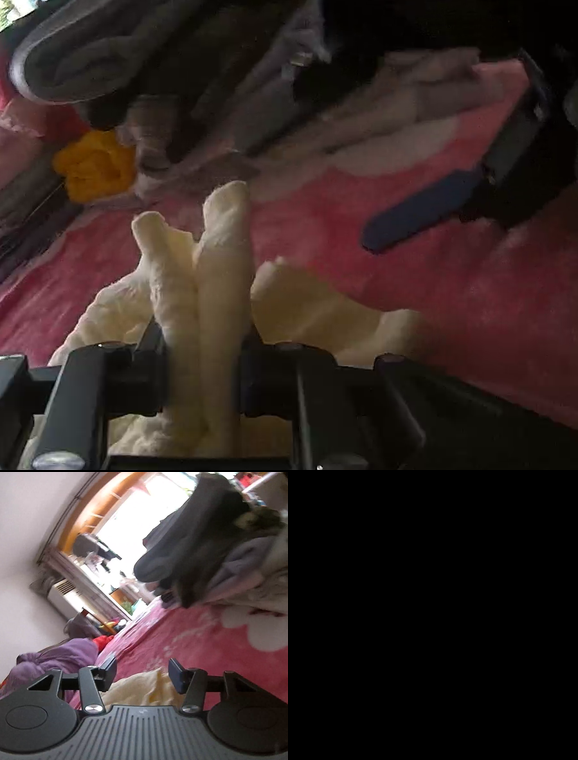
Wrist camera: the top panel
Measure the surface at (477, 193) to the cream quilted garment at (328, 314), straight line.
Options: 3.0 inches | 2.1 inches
3.0 inches
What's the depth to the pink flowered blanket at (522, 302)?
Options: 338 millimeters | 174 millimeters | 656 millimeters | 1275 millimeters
174 millimeters
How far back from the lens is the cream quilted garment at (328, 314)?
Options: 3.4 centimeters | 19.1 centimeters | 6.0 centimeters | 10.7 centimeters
19.1 centimeters
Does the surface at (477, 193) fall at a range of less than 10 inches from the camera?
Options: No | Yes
Yes
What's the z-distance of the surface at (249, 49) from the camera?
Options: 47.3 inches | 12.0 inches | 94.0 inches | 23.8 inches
12.0 inches
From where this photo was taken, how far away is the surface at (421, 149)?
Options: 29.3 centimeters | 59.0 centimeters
29.3 centimeters
